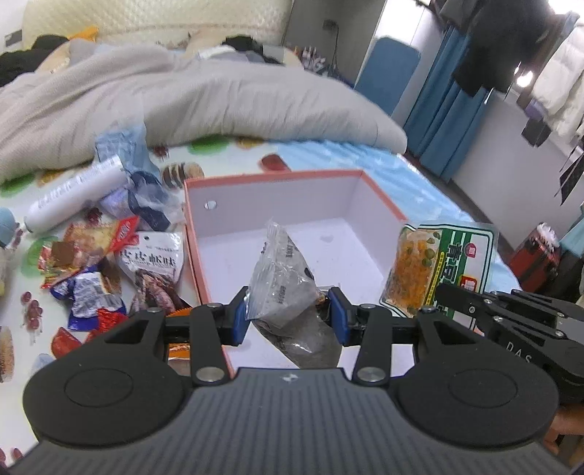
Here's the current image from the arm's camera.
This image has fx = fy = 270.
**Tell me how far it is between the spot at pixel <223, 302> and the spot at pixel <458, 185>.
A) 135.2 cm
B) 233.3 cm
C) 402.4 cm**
B) 233.3 cm

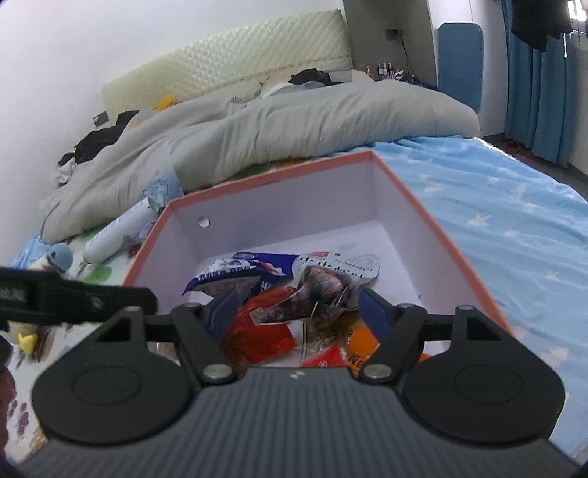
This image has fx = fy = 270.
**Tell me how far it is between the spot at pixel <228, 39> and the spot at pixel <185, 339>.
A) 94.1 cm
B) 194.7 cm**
B) 194.7 cm

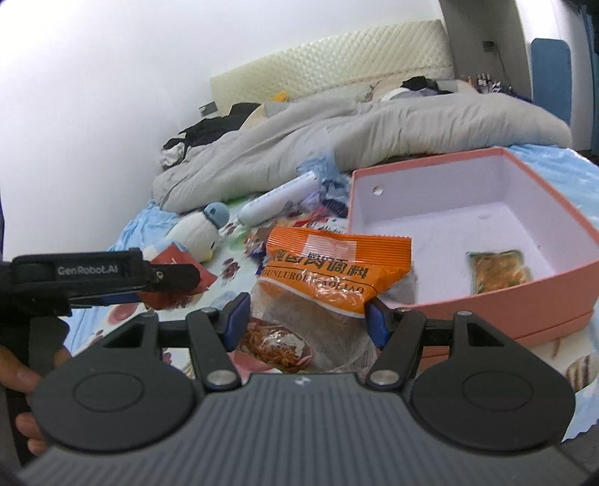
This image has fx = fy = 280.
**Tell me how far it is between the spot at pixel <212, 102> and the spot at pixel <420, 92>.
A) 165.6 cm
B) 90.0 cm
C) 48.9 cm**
A) 165.6 cm

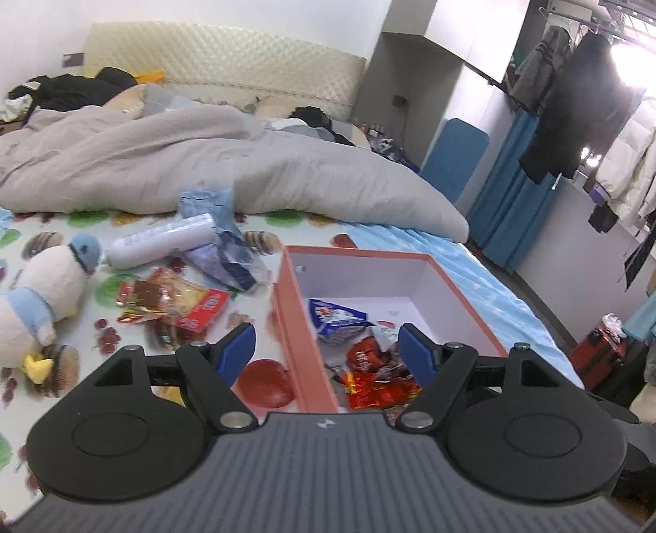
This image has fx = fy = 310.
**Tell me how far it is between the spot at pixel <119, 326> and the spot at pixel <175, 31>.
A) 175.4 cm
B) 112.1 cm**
A) 175.4 cm

